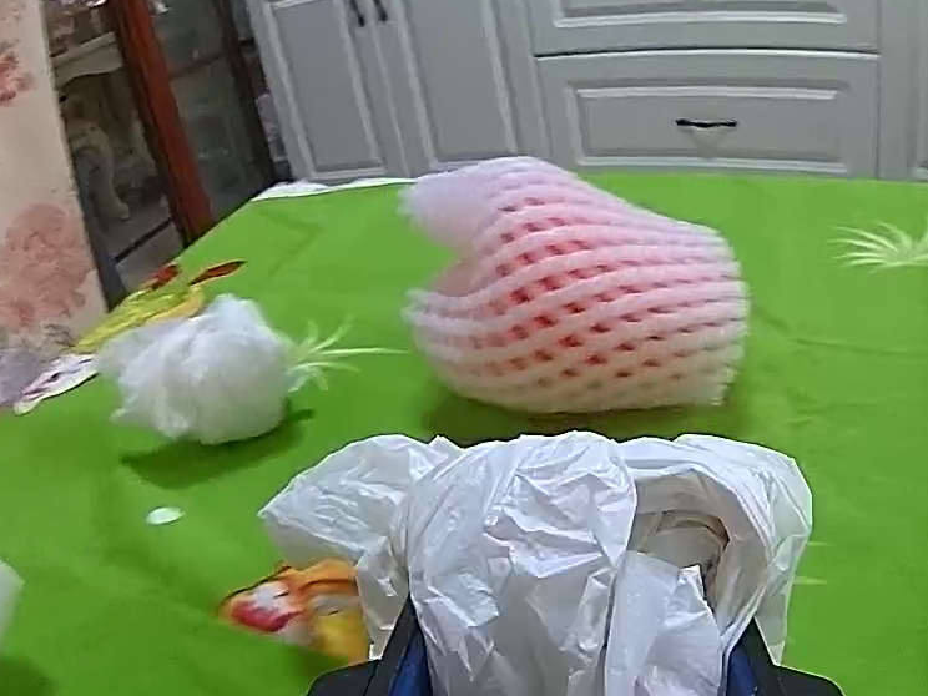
So how long's the pink foam-netted fruit?
=> Approx. 100 mm
How much is the width of the pink foam-netted fruit?
=> Approx. 70 mm
The pink foam-netted fruit and the white plastic bag seen at (584, 580): which of them is farther from the lens?
=> The pink foam-netted fruit
